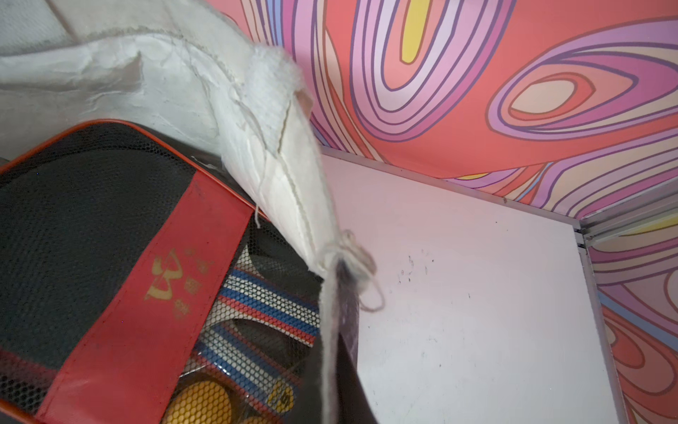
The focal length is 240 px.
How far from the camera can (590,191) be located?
0.44 metres

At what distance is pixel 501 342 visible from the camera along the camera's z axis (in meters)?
0.35

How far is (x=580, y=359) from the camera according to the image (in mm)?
354

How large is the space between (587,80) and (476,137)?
5.37 inches

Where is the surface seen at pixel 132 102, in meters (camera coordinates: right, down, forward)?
(-0.151, -0.079, 0.183)

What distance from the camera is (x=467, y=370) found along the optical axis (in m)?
0.33

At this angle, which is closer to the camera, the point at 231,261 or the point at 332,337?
the point at 332,337

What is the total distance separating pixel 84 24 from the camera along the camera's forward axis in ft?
0.44

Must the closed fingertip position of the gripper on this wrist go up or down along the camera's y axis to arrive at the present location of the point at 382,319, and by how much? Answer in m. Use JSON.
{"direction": "down", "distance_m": 0.099}

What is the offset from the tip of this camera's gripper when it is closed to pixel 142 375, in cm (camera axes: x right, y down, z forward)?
(-11.5, 4.4, 5.1)

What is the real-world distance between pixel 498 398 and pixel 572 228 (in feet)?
1.13

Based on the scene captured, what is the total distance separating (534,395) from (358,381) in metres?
0.42

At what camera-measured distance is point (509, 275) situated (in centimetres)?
40.1

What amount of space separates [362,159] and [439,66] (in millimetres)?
206

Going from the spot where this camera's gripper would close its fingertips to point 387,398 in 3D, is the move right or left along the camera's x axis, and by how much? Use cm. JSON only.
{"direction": "right", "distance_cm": 7.9}

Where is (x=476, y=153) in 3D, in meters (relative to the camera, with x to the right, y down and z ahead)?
(0.276, -0.099, 0.439)

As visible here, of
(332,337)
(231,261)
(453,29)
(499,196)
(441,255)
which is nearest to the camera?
(332,337)

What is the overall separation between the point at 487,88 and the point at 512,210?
0.24 meters

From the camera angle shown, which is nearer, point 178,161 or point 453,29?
point 178,161

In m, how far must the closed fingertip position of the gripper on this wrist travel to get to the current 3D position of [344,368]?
0.03

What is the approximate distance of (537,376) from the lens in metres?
0.34

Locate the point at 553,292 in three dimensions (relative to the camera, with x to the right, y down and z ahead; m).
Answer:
(0.378, 0.126, 0.395)

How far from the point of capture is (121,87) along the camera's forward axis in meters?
0.17

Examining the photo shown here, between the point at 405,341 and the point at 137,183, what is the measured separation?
14.28 inches

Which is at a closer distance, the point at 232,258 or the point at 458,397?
the point at 232,258

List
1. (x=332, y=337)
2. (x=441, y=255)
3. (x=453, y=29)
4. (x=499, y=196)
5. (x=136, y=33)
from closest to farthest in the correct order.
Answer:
(x=332, y=337)
(x=136, y=33)
(x=453, y=29)
(x=441, y=255)
(x=499, y=196)

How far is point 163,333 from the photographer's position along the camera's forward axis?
0.526 feet
